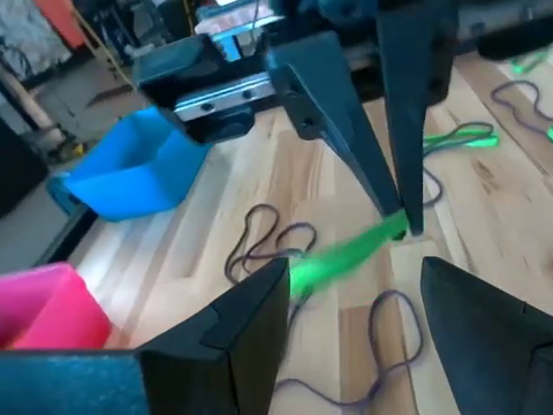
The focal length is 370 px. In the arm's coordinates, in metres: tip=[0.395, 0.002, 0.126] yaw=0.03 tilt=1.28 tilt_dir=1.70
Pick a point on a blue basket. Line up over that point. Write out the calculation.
Blue basket: at (130, 179)
Where the gripper would land: below the image
Offset right in the image ≈ -0.257 m
Offset up in the image ≈ 0.269 m
Image right, in the arm's axes = (cos(yaw), sin(yaw)) = (cos(0.03), sin(0.03)) = (1.000, 0.030)
Image up, in the arm's axes = (-sin(yaw), cos(yaw)) = (-0.030, 1.000)
Move = offset right · image right + offset up · image up = -0.257 · (1.000, 0.030) + 0.269 · (-0.030, 1.000) = (-0.265, 0.261) m
New position = tip + move = (0.395, 0.002) + (-0.265, 0.261) = (0.130, 0.263) m
Length of the move = √((-0.265)² + 0.261²) = 0.372 m
Lined up to begin with (within 0.02 m)? 0.372 ≥ 0.02, so no
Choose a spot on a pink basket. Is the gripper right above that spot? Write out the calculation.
Pink basket: at (61, 324)
Where the gripper would land: below the image
Offset right in the image ≈ -0.238 m
Offset up in the image ≈ 0.087 m
Image right, in the arm's axes = (cos(yaw), sin(yaw)) = (cos(0.03), sin(0.03)) = (1.000, 0.030)
Image up, in the arm's axes = (-sin(yaw), cos(yaw)) = (-0.030, 1.000)
Move = offset right · image right + offset up · image up = -0.238 · (1.000, 0.030) + 0.087 · (-0.030, 1.000) = (-0.241, 0.080) m
New position = tip + move = (0.395, 0.002) + (-0.241, 0.080) = (0.154, 0.082) m
Length of the move = √((-0.241)² + 0.080²) = 0.254 m
Lined up (within 0.02 m)? 0.254 ≥ 0.02, so no
